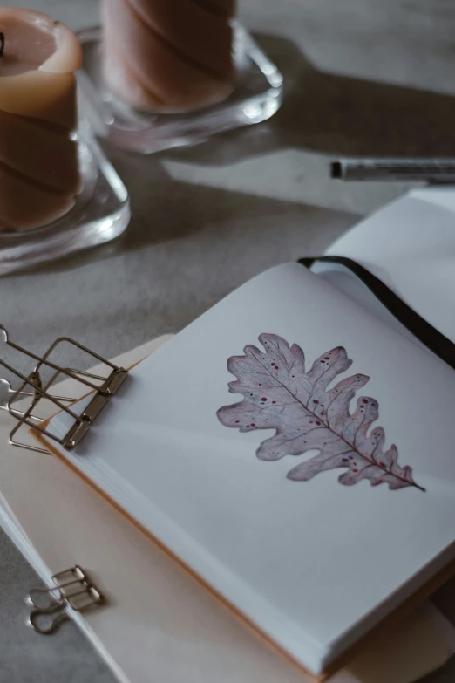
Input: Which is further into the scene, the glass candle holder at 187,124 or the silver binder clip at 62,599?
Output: the glass candle holder
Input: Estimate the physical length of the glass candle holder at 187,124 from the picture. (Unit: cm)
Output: approximately 10.6 cm
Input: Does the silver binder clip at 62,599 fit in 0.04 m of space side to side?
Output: yes
